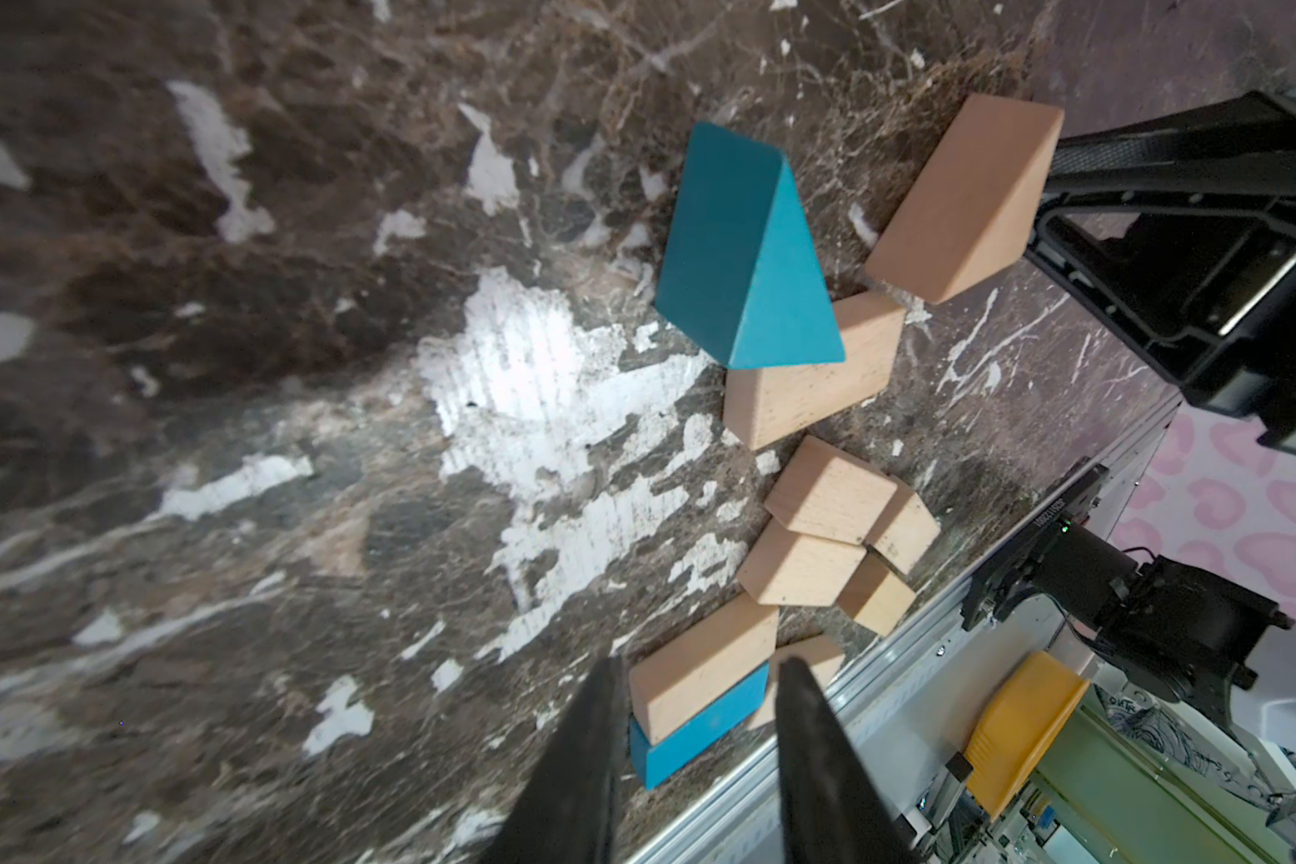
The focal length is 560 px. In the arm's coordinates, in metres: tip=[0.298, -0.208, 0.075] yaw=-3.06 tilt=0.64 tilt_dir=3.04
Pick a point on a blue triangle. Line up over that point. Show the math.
Blue triangle: at (745, 295)
Spot straight below the gripper: (549, 473)
Gap right in the image ≈ 0.034 m
Gap up in the image ≈ 0.046 m
Image right, in the arm's axes = (cos(yaw), sin(yaw)) = (cos(-3.06), sin(-3.06)) = (-0.997, -0.082)
Image up, in the arm's axes = (-sin(yaw), cos(yaw)) = (0.082, -0.997)
Move = gap right × image right + gap up × image up = 0.034 × (-0.997, -0.082) + 0.046 × (0.082, -0.997) = (-0.030, -0.049) m
New position = tip + move = (0.298, -0.208) + (-0.030, -0.049) = (0.268, -0.257) m
Length of the move = √((-0.030)² + (-0.049)²) = 0.057 m
Lined up before the move (within 0.02 m)? 0.057 ≥ 0.02, so no
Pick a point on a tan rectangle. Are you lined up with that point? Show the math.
Tan rectangle: at (778, 399)
Spot straight below the gripper: (549, 473)
Gap right in the image ≈ 0.061 m
Gap up in the image ≈ 0.004 m
Image right, in the arm's axes = (cos(yaw), sin(yaw)) = (cos(-3.06), sin(-3.06)) = (-0.997, -0.082)
Image up, in the arm's axes = (-sin(yaw), cos(yaw)) = (0.082, -0.997)
Move = gap right × image right + gap up × image up = 0.061 × (-0.997, -0.082) + 0.004 × (0.082, -0.997) = (-0.060, -0.009) m
New position = tip + move = (0.298, -0.208) + (-0.060, -0.009) = (0.238, -0.217) m
Length of the move = √((-0.060)² + (-0.009)²) = 0.061 m
Lined up (within 0.02 m)? 0.061 ≥ 0.02, so no
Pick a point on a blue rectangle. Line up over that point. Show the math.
Blue rectangle: at (655, 760)
Spot straight below the gripper: (549, 473)
Gap right in the image ≈ 0.015 m
Gap up in the image ≈ -0.136 m
Image right, in the arm's axes = (cos(yaw), sin(yaw)) = (cos(-3.06), sin(-3.06)) = (-0.997, -0.082)
Image up, in the arm's axes = (-sin(yaw), cos(yaw)) = (0.082, -0.997)
Move = gap right × image right + gap up × image up = 0.015 × (-0.997, -0.082) + (-0.136) × (0.082, -0.997) = (-0.026, 0.134) m
New position = tip + move = (0.298, -0.208) + (-0.026, 0.134) = (0.272, -0.074) m
Length of the move = √((-0.026)² + 0.134²) = 0.136 m
Lined up before the move (within 0.02 m)? 0.136 ≥ 0.02, so no
